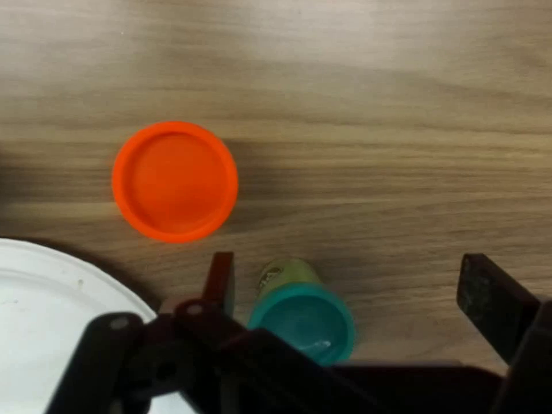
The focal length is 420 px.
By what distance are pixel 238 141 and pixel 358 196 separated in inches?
2.89

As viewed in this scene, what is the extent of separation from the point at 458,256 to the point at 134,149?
192mm

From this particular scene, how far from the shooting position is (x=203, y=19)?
0.207 meters

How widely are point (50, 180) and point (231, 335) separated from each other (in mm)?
169

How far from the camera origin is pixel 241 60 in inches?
8.41

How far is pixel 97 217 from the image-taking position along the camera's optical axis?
0.747ft

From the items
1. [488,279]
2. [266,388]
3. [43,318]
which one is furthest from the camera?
[43,318]

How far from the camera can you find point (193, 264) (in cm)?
23.9

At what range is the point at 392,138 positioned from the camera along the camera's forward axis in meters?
0.230

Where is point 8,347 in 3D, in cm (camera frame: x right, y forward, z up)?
(-15.4, 23.9, -8.0)

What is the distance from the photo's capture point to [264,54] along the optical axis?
0.702 feet

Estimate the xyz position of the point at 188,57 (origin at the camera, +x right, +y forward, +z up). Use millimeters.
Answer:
(-44, 211, 75)

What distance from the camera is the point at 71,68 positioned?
208 millimetres

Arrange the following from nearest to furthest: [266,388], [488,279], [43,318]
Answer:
1. [266,388]
2. [488,279]
3. [43,318]

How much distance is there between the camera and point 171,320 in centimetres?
11.2

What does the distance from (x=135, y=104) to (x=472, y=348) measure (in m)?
0.248

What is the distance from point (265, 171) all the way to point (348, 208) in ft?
0.170

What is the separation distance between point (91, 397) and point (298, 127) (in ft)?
0.558

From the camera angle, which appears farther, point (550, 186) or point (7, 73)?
point (550, 186)

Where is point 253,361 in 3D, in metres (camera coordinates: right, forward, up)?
(-0.005, 0.087, -0.032)

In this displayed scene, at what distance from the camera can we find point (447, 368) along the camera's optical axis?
96mm

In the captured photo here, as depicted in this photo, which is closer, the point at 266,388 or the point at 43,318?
the point at 266,388

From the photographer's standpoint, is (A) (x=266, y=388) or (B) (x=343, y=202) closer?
(A) (x=266, y=388)
